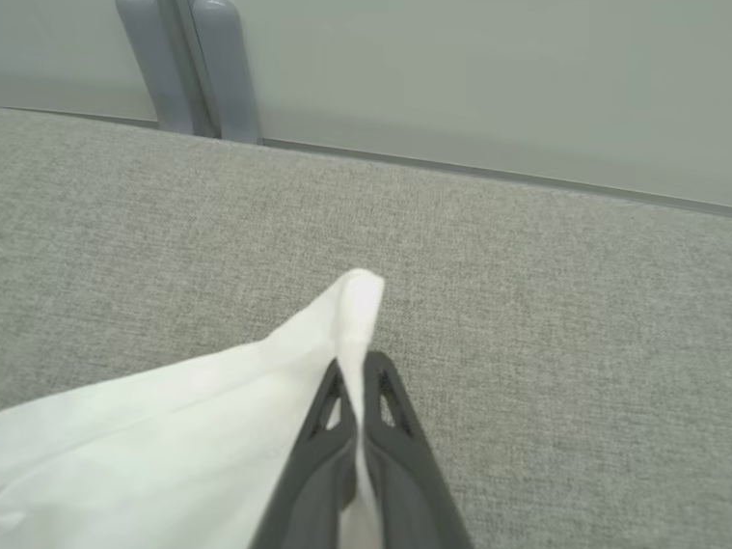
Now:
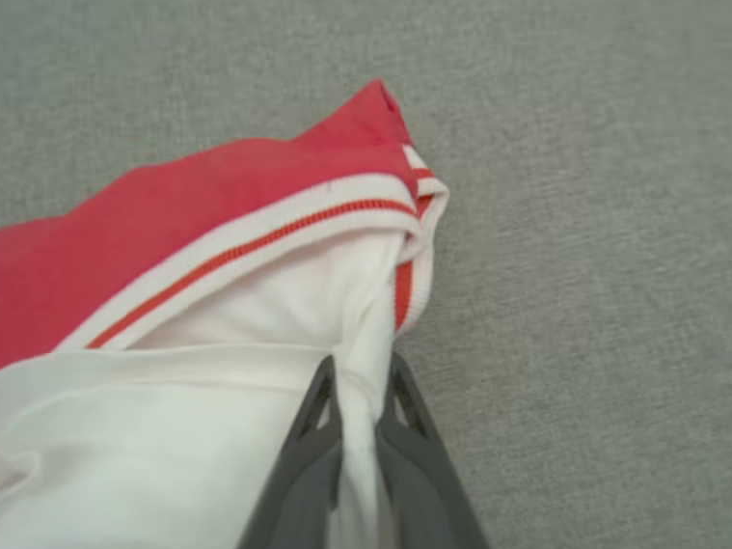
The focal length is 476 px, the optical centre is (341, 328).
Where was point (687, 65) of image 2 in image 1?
out of view
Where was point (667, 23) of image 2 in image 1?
out of view
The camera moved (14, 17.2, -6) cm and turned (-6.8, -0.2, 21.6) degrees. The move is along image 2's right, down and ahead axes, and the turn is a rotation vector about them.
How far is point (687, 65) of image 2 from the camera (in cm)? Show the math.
In image 1: out of view, so can't triangulate
Estimated depth ≈ 15.8 cm
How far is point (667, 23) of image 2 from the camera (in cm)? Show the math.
In image 1: out of view, so can't triangulate
Estimated depth ≈ 16.3 cm
